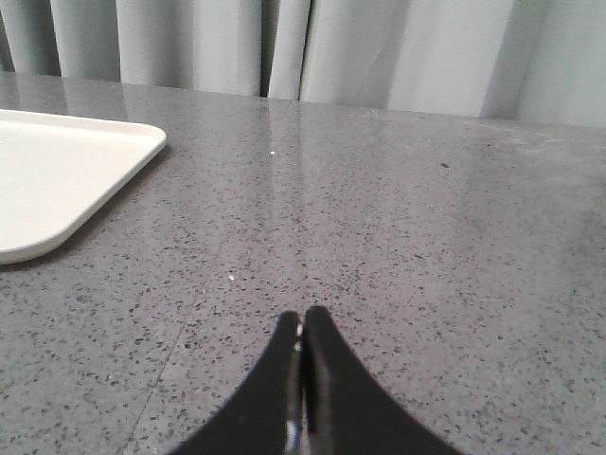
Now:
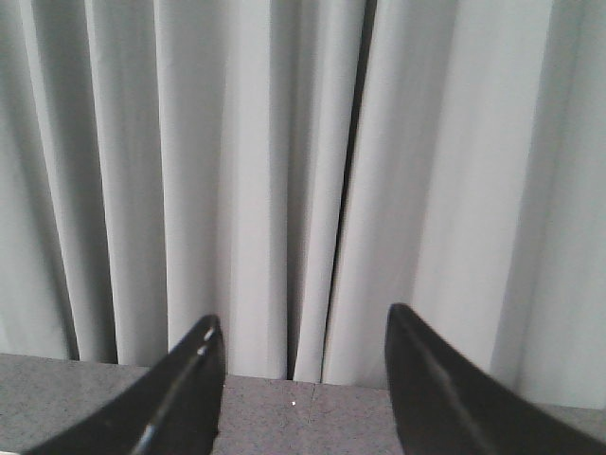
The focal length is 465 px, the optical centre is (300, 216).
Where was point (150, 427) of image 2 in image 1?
on the gripper
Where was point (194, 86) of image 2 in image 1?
out of view
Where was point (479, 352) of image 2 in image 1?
[480, 59]
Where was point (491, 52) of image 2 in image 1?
out of view
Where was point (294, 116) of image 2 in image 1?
out of view
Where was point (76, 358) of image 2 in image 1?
[13, 79]
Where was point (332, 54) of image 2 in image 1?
out of view
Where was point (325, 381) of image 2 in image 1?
[302, 102]
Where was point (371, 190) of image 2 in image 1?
out of view
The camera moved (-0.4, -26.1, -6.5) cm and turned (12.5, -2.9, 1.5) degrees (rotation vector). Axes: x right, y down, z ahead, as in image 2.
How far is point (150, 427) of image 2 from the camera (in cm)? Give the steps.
Same point in image 1: it moves with the camera, so can't triangulate
Estimated depth ≈ 6.8 cm
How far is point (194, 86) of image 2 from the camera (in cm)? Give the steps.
Same point in image 1: out of view, so can't triangulate
Estimated depth ≈ 61.8 cm
